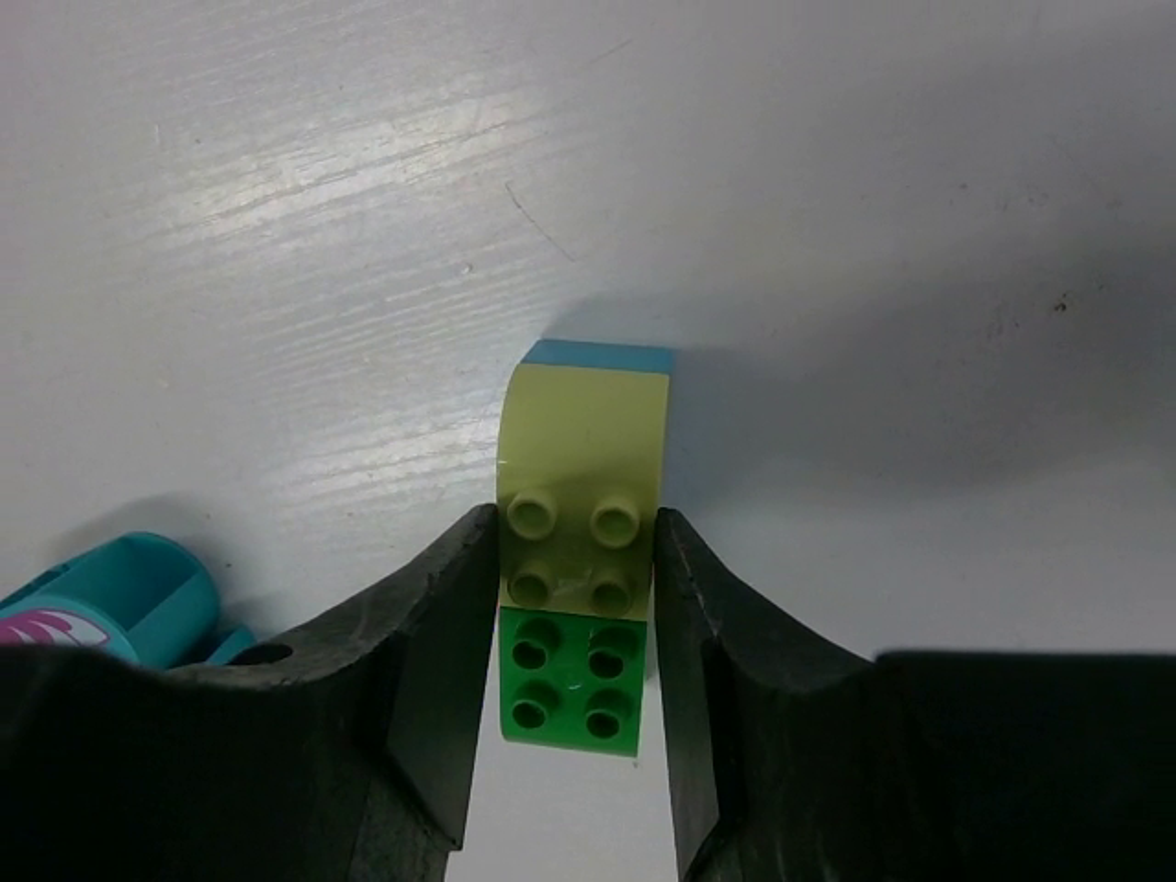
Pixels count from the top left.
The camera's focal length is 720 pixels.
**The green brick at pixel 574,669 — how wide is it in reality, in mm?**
30 mm

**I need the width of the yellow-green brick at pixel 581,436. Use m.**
That'd be about 0.031 m.

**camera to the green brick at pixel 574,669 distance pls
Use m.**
Looks like 0.154 m.

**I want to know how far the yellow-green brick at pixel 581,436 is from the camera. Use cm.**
Maybe 14.0 cm.

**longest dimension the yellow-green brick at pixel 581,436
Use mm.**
50 mm, roughly.

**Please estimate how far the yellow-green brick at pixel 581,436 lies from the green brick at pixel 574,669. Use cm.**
5.2 cm or so.

